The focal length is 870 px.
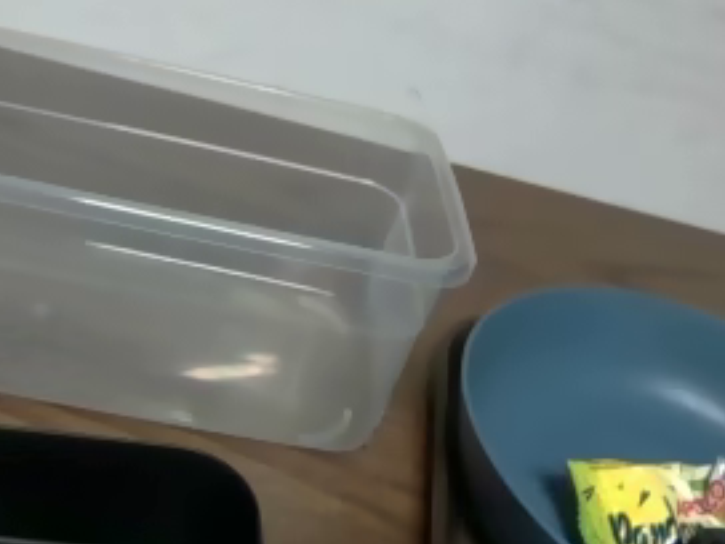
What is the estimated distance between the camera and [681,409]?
40.8cm

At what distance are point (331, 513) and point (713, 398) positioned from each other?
19.4 centimetres

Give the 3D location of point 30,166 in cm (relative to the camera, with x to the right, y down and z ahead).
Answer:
(-16.2, -5.1, 40.7)

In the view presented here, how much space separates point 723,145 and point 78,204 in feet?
1.590

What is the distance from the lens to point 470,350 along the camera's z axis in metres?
0.351

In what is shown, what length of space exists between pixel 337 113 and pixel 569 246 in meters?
0.225

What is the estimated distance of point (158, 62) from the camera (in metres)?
0.598

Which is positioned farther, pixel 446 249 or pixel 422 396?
pixel 422 396

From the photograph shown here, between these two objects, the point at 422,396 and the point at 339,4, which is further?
the point at 339,4

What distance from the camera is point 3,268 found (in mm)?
283

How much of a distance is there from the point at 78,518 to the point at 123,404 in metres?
0.063

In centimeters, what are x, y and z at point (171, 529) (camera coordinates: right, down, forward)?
(-6.2, 8.4, 27.7)

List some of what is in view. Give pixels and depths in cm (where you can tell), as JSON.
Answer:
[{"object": "clear tub", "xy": [3, 220]}, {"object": "blue bowl", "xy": [553, 460], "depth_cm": 37.4}]

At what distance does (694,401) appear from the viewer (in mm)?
411

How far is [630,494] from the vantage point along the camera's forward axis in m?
0.340

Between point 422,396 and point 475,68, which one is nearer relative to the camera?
point 422,396

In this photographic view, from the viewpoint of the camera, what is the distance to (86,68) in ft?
1.268

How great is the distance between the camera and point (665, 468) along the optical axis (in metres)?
0.352
